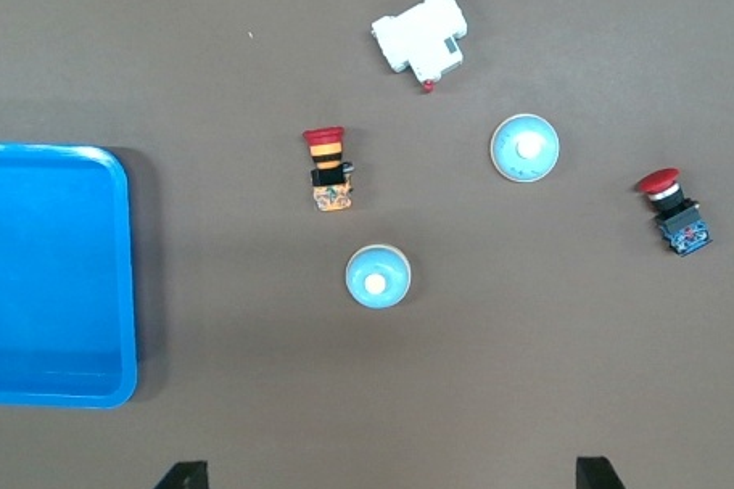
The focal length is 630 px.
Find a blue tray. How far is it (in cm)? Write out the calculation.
Pixel: (23, 269)
Edge pixels: (25, 145), (25, 402)
Span in the image = 402 - 145 = 257 px
Physical span: about 26.0 cm
Depth = focal length * physical span / span in the image = 630 * 26.0 / 257 = 63.7 cm
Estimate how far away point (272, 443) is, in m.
0.657
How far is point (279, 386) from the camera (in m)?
0.647
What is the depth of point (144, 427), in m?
0.659
